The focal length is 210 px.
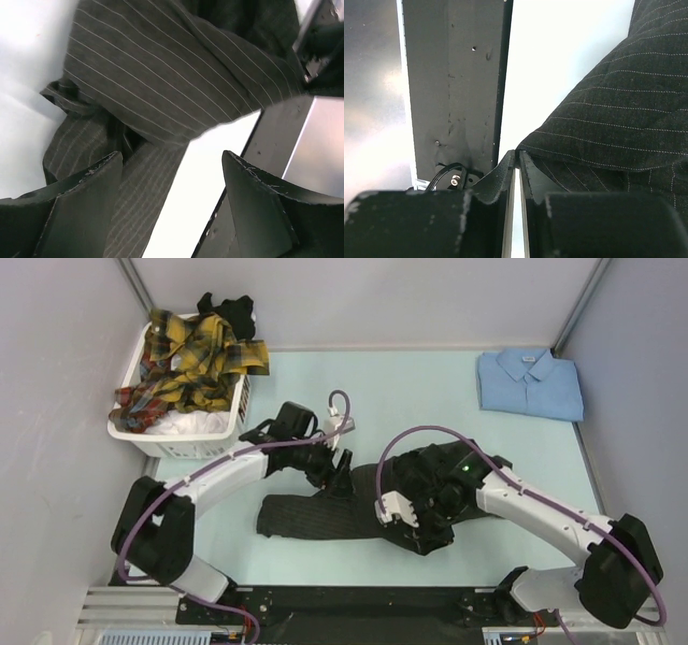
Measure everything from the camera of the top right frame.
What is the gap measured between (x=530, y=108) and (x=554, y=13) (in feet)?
0.310

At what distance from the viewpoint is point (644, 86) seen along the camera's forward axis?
12.2 cm

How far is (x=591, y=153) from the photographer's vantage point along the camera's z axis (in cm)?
12.6

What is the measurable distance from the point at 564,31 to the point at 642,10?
64 mm

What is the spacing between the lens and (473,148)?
268 millimetres

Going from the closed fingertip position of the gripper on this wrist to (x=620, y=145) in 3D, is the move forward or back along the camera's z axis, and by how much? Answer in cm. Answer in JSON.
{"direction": "back", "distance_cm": 2.8}

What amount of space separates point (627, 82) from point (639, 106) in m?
0.017

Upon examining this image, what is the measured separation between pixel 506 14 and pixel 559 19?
5.3 cm

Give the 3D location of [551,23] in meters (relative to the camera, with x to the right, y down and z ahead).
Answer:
(0.032, -0.099, 0.200)

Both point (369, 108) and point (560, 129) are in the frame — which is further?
point (369, 108)

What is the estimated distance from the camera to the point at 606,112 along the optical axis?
126mm

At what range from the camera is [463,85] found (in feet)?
0.799

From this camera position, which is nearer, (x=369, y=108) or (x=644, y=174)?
(x=644, y=174)

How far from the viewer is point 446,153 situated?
0.925 feet

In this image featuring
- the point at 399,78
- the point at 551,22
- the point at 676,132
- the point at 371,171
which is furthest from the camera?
the point at 371,171

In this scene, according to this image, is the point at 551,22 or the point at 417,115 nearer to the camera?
the point at 551,22

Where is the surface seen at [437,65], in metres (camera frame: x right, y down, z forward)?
(-0.094, -0.072, 0.245)

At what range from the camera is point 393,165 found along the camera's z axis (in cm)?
32.6

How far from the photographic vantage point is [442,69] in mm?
245

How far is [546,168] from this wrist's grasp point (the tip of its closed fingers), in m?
0.028

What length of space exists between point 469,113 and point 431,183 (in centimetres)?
12.9

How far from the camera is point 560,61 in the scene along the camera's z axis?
20.8 centimetres

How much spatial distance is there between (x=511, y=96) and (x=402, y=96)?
152 millimetres

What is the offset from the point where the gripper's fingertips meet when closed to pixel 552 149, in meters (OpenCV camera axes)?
(0.023, -0.003, -0.016)

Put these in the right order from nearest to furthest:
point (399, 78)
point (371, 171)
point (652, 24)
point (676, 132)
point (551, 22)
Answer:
point (676, 132) < point (652, 24) < point (551, 22) < point (399, 78) < point (371, 171)

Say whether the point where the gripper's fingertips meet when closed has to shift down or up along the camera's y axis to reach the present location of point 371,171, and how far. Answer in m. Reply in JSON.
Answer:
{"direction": "down", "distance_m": 0.057}

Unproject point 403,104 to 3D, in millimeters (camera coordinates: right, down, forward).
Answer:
(-154, -31, 281)
